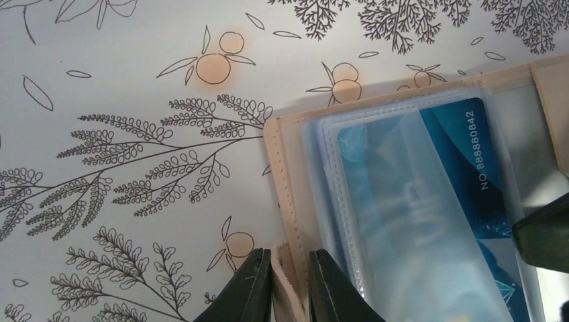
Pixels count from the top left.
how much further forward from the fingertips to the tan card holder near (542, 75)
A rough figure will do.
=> 0.04 meters.
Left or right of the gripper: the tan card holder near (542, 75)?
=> Right.
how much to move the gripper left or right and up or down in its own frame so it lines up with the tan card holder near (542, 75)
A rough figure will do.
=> Right by 0.09 meters; up by 0.06 meters.
